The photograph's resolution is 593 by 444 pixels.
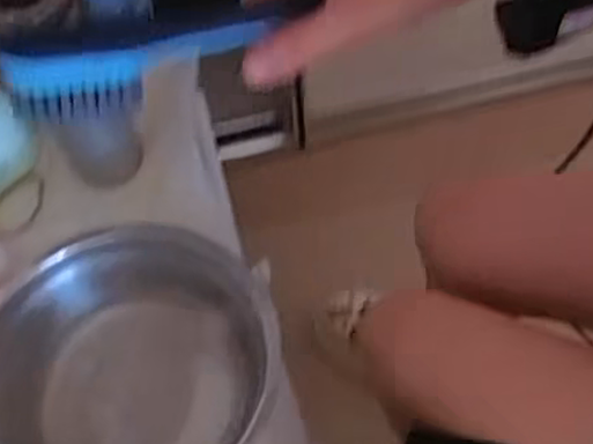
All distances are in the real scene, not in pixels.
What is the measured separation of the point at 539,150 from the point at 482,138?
9.6 cm

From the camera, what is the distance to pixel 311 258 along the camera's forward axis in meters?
1.231

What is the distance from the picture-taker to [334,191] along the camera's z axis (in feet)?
3.911

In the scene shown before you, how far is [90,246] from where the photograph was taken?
625 mm

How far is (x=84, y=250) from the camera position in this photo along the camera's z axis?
624 millimetres

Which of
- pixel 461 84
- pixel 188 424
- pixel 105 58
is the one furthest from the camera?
pixel 461 84

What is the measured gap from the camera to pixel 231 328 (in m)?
0.642

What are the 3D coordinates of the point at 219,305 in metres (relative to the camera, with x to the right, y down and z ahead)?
(-0.062, 0.067, 0.645)

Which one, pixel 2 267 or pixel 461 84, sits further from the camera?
pixel 461 84

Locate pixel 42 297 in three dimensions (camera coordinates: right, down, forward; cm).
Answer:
(-19.4, 5.8, 62.3)

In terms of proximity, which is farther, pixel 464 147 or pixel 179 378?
pixel 464 147

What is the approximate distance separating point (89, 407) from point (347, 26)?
1.245 ft

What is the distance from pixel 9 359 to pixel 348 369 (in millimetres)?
608

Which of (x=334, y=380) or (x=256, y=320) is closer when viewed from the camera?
(x=256, y=320)

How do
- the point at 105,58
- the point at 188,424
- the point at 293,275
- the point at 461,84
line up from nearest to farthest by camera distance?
1. the point at 105,58
2. the point at 188,424
3. the point at 461,84
4. the point at 293,275

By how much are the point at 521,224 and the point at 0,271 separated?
1.403ft

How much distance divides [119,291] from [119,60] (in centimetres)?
32.1

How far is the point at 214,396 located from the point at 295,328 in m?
0.558

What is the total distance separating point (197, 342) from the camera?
64.2 centimetres

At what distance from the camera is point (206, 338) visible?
2.106 feet

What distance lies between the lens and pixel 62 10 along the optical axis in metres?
0.588

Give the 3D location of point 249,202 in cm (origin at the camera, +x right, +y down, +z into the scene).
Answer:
(-6.8, -2.7, 117.1)

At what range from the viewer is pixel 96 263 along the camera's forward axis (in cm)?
63.0
